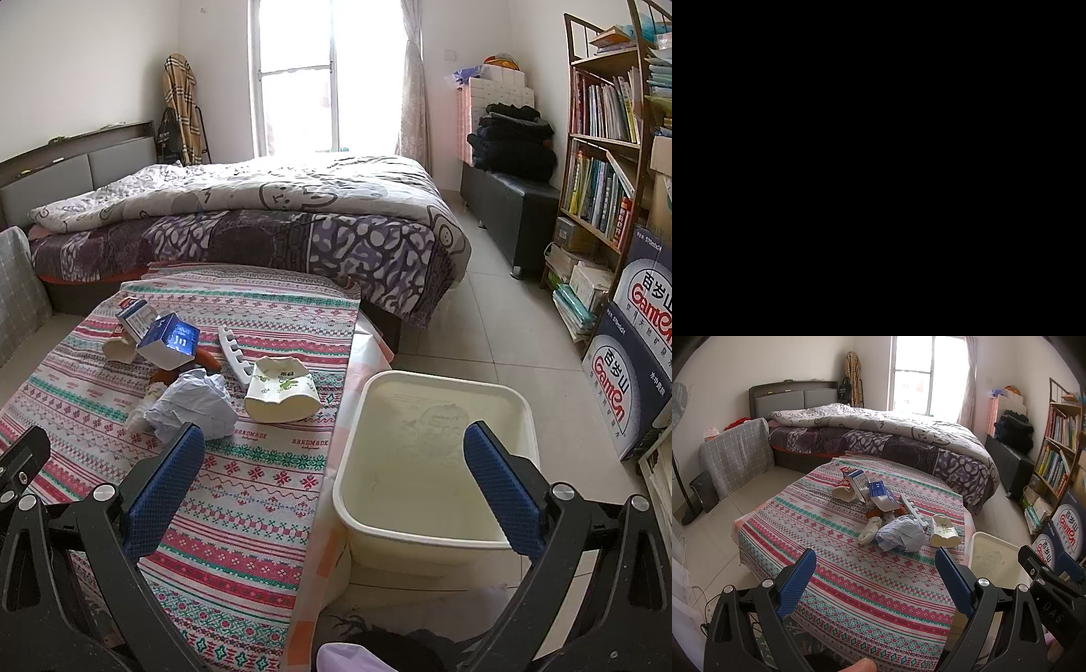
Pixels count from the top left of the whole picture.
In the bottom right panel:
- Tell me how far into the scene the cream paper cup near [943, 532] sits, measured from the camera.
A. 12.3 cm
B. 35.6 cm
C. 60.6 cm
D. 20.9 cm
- B. 35.6 cm
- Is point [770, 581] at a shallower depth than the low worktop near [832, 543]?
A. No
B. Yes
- B. Yes
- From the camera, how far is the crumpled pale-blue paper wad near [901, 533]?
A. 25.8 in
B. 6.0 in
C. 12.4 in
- C. 12.4 in
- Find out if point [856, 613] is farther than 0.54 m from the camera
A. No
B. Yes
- A. No
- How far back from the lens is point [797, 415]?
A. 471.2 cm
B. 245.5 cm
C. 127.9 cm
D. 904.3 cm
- C. 127.9 cm
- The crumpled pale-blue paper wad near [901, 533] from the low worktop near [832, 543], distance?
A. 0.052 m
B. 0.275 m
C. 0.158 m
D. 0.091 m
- C. 0.158 m
